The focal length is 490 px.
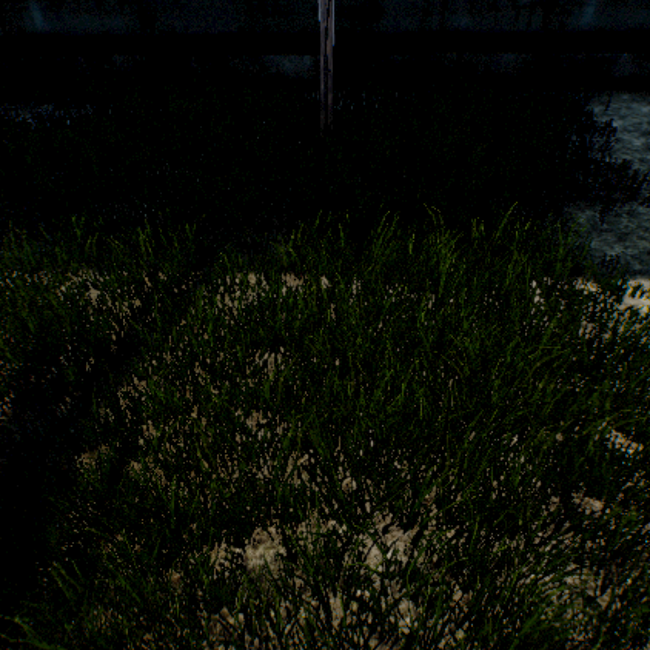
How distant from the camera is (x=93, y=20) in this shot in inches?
476

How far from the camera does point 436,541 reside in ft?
9.78

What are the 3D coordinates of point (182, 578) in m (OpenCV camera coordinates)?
(-0.86, 1.53, 2.90)

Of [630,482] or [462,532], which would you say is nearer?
[462,532]

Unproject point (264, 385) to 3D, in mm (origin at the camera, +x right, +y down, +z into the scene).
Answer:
(-508, 516, 4077)

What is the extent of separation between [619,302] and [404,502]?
3529mm

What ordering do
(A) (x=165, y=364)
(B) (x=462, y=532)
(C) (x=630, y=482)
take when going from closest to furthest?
(B) (x=462, y=532) < (C) (x=630, y=482) < (A) (x=165, y=364)

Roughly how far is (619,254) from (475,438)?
3.91 metres

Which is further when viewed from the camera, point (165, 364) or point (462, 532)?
point (165, 364)

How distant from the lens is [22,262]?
5.71m

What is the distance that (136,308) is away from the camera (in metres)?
4.77

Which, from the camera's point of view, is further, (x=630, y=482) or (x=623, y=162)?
(x=623, y=162)

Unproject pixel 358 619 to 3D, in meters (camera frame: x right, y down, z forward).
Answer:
(0.18, 1.61, 2.62)

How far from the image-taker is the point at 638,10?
38.0ft

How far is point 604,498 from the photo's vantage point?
3.32 m

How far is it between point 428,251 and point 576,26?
33.2 ft

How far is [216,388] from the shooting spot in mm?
4344

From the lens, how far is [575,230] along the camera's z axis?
6312mm

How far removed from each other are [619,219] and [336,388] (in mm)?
5251

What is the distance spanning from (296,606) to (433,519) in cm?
111

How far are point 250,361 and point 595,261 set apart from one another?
171 inches

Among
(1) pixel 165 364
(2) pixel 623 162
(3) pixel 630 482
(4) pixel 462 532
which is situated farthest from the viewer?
(2) pixel 623 162

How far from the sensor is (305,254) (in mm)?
5581
